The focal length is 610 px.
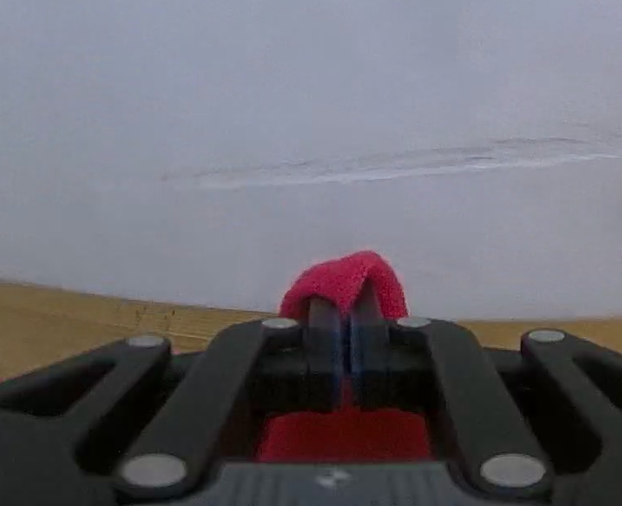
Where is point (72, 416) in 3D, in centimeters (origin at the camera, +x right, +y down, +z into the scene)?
(-3.1, 2.2, 7.4)

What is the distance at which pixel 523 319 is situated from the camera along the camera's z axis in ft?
1.528

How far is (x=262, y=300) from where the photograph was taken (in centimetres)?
59.6

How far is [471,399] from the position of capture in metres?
0.078

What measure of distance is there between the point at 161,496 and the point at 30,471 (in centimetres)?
1.6

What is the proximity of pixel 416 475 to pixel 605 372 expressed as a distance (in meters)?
0.040

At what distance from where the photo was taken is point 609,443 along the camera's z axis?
0.212 ft

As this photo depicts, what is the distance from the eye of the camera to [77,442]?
0.069 m

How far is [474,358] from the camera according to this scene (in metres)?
0.091

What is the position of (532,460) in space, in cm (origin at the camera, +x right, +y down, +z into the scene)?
(2.5, 2.4, 6.4)

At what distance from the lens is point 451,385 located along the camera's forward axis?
0.083 metres

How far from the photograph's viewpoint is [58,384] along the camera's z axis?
83mm

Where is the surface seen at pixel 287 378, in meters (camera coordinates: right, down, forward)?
(-0.004, 0.020, 0.098)

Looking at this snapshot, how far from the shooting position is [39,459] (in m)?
0.064
